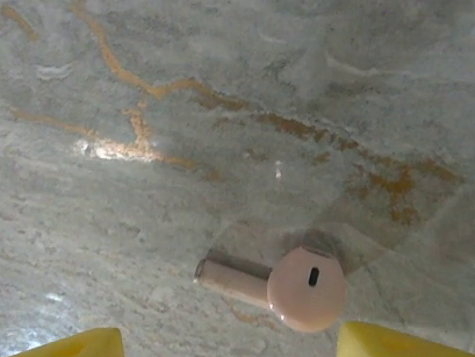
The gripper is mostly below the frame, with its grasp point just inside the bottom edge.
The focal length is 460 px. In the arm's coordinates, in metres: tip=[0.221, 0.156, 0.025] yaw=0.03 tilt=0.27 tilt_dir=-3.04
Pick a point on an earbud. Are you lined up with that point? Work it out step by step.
Earbud: at (300, 288)
Where the gripper would land: (246, 299)
Gap right in the picture: about 0.012 m
Gap up in the picture: about 0.010 m
Picture right, in the arm's axes = (cos(yaw), sin(yaw)) = (cos(0.03), sin(0.03)) = (1.000, 0.030)
Picture up, in the arm's axes = (-sin(yaw), cos(yaw)) = (-0.030, 1.000)
Move = gap right * picture right + gap up * picture up = 0.012 * (1.000, 0.030) + 0.010 * (-0.030, 1.000) = (0.012, 0.010) m
Goal = tip + move = (0.221, 0.156) + (0.012, 0.010) = (0.233, 0.166) m
Distance to move = sqrt(0.012^2 + 0.010^2) = 0.016 m
Lined up (within 0.02 m)? 0.016 < 0.02, so yes
